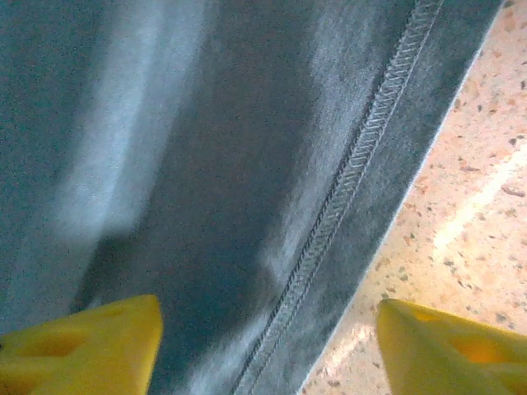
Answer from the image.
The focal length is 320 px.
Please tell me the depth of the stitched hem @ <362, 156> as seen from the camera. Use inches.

3.8

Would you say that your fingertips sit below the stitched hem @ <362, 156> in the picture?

yes

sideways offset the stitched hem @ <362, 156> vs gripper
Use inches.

right: 1.1

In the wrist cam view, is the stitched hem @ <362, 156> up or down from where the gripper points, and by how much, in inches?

up: 1.5

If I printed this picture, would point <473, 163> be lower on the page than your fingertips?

no

